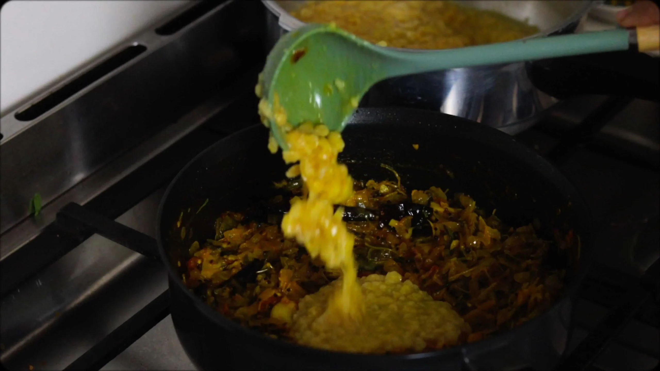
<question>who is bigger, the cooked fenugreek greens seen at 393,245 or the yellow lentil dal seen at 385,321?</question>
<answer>cooked fenugreek greens</answer>
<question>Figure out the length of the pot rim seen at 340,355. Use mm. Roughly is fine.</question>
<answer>221</answer>
